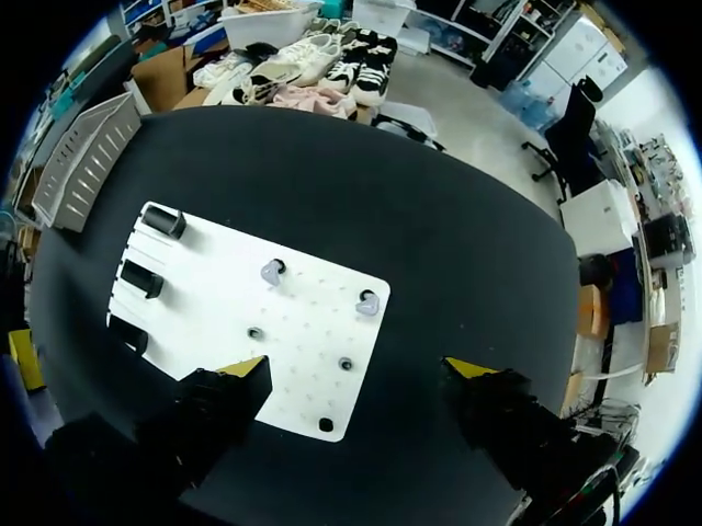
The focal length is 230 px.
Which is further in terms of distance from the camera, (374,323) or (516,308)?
(516,308)

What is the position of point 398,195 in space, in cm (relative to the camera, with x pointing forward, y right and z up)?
(23.7, 4.6, 8.6)

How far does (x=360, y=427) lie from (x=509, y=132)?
8.058ft

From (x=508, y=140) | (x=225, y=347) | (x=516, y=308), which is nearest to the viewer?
(x=225, y=347)

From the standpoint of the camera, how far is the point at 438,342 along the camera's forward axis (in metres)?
0.213

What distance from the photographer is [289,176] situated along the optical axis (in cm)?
22.1

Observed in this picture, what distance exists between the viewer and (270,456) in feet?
0.539

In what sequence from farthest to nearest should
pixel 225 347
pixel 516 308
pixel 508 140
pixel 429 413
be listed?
1. pixel 508 140
2. pixel 516 308
3. pixel 429 413
4. pixel 225 347

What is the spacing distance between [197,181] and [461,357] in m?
0.350

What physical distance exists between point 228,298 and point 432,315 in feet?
0.631

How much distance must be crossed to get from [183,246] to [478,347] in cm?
32.6

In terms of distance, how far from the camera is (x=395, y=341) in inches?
8.12

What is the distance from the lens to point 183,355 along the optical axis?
16.4 centimetres

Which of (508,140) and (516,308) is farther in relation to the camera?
(508,140)

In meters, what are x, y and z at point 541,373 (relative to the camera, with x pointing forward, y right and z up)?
(0.229, 0.264, -0.140)

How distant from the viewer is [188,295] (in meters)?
0.176

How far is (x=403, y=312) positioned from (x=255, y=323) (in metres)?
0.134

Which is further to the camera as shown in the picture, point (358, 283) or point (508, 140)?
point (508, 140)

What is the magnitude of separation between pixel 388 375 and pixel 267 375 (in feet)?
0.416

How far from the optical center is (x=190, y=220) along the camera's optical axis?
0.188 m

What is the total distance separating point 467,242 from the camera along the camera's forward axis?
0.241 metres

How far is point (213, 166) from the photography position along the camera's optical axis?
0.211 m

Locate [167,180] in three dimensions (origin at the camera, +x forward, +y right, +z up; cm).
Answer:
(19.8, -23.4, 11.8)
